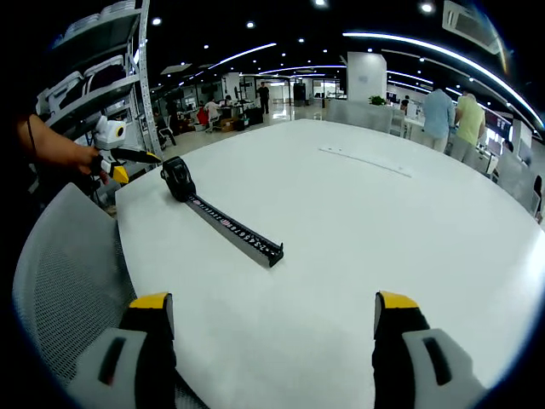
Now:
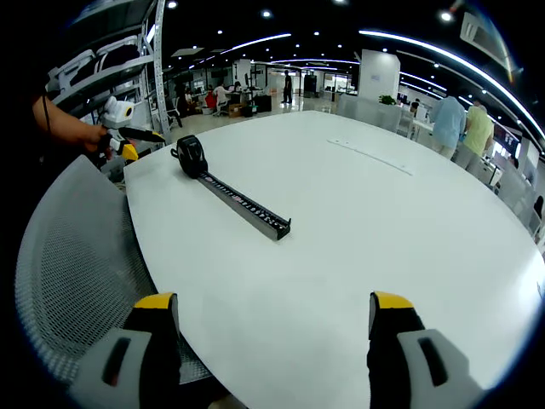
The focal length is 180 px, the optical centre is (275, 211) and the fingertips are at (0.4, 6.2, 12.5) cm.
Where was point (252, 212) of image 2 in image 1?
[241, 238]
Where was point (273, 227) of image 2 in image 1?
[264, 253]
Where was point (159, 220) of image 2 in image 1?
[148, 248]
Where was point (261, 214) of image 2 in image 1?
[251, 239]
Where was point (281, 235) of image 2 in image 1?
[273, 262]
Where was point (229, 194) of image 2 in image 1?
[217, 218]
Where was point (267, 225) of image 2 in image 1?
[258, 252]
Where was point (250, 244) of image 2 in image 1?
[242, 272]
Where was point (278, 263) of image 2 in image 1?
[272, 293]
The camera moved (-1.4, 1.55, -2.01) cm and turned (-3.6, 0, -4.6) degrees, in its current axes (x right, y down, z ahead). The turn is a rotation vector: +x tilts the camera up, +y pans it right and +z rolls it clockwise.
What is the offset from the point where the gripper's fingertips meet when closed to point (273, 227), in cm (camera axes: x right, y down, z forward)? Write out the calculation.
Match in image 1: (264, 253)
Lens distortion: too large to triangulate
Depth by eye ≈ 23.4 cm
Right of the camera = (x - centre x) · depth / focal length = (273 - 275) · 23.4 / 180 = -0.3 cm
Down from the camera = (y - centre y) · depth / focal length = (227 - 211) · 23.4 / 180 = 2.1 cm
From the fingertips = (right, down, depth) - fingertips = (-0.3, 2.1, 23.4) - (0.4, 6.2, 12.5) = (-0.7, -4.1, 10.9) cm
If I closed now, would that point be between the fingertips? no
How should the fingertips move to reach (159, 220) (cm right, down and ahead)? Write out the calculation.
Match in image 1: (148, 248)
Lens distortion: too large to triangulate
Depth by eye ≈ 26.4 cm
Right of the camera ≈ -19.8 cm
Down from the camera ≈ 1.6 cm
From the fingertips = (right, down, depth) - fingertips = (-19.8, 1.6, 26.4) - (0.4, 6.2, 12.5) = (-20.2, -4.6, 13.9) cm
If I closed now, would that point be between the fingertips? no
